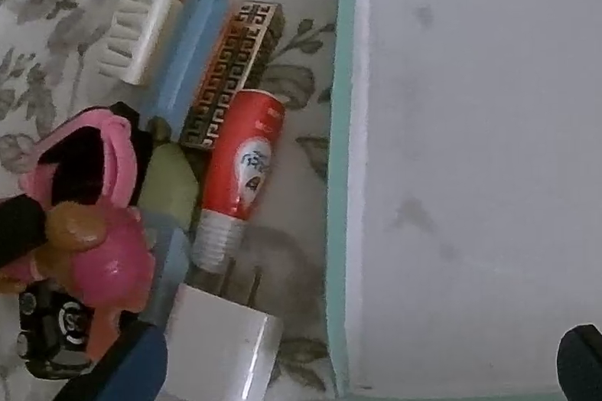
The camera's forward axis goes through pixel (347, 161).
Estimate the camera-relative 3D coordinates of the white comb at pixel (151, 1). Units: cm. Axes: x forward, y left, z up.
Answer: (18.1, 9.0, 8.1)
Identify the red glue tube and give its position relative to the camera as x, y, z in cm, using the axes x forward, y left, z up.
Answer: (18.0, 4.6, 1.0)
